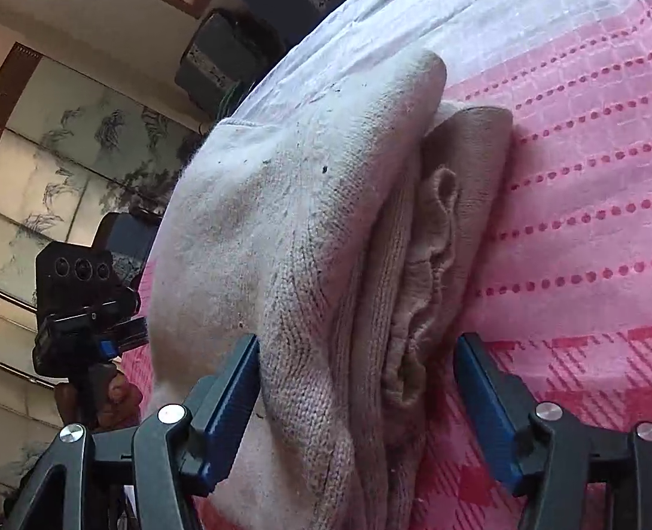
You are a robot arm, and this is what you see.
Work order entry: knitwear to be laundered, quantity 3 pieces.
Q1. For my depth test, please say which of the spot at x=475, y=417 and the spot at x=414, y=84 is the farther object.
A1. spot at x=414, y=84

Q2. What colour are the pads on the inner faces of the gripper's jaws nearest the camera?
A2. The pads are dark blue.

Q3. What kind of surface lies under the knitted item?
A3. It lies on a patterned cloth, like a bedspread, with dotted lines and checks.

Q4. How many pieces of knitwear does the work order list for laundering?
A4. The work order lists 3 pieces.

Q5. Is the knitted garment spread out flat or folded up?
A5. The knitted garment is folded up.

